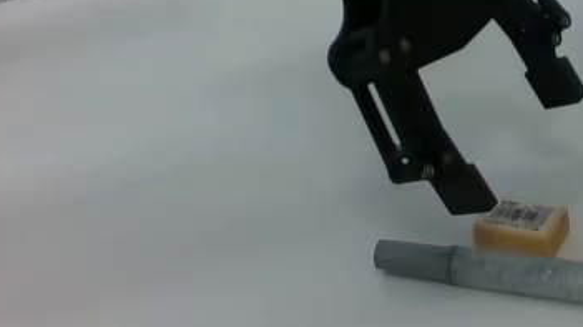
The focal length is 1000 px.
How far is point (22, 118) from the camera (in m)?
0.595
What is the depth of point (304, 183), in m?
0.474
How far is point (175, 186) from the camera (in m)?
0.492
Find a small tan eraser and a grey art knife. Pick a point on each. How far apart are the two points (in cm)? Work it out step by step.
Small tan eraser: at (522, 224), depth ≈ 38.9 cm
Grey art knife: at (547, 274), depth ≈ 36.5 cm
Gap in the image plane ≈ 1.6 cm
Depth gap = 38.9 − 36.5 = 2.4 cm
Total distance = √(gap in the image plane² + depth gap²) = √(1.6² + 2.4²) = 2.9 cm
